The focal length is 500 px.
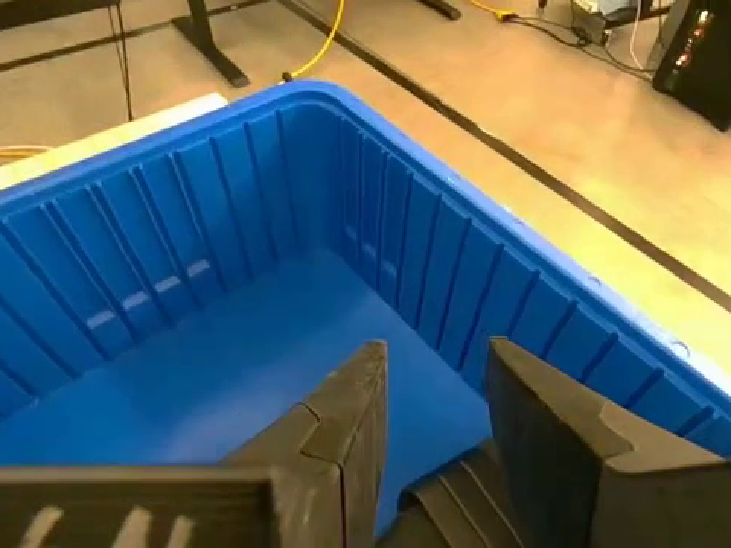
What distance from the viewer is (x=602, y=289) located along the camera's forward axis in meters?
0.31

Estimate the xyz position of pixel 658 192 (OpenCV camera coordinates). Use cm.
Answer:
(120.3, -33.5, 194.8)

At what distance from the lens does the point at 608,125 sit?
2.25m

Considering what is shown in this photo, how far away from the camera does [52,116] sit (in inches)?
86.27

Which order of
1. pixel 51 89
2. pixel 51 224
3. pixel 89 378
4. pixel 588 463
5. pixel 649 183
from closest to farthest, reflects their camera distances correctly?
pixel 588 463
pixel 51 224
pixel 89 378
pixel 649 183
pixel 51 89

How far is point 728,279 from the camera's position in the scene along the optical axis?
165.9 cm

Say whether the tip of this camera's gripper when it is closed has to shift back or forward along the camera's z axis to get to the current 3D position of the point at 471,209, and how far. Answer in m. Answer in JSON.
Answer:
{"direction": "forward", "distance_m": 0.246}

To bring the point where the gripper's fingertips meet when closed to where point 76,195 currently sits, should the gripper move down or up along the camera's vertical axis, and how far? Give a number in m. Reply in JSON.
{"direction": "up", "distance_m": 0.076}

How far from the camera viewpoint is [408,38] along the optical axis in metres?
2.75

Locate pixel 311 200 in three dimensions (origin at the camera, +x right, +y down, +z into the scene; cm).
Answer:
(-5.6, -7.7, 52.3)

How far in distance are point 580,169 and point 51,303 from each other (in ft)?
6.73

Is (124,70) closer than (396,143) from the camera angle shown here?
No

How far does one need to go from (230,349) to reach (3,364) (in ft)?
0.60

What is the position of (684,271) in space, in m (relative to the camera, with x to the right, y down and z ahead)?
(1.131, -0.008, 1.675)

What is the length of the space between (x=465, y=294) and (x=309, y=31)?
2790 millimetres

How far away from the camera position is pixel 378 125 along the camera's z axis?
0.41 metres

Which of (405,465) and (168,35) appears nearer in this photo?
(405,465)

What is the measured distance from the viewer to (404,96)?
7.800ft

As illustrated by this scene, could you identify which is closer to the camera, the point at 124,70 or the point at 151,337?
the point at 151,337

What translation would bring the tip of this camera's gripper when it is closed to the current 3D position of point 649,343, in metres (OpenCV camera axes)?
(0.151, 0.023, 0.174)

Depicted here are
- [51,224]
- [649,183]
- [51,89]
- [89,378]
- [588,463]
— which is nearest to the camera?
[588,463]

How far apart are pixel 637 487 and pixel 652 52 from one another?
130.40 inches

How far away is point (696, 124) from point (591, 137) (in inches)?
22.96

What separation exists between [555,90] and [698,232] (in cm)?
103.9

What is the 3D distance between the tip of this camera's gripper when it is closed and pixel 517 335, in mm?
288

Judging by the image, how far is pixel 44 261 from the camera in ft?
1.28

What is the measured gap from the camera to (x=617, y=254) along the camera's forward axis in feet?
5.66
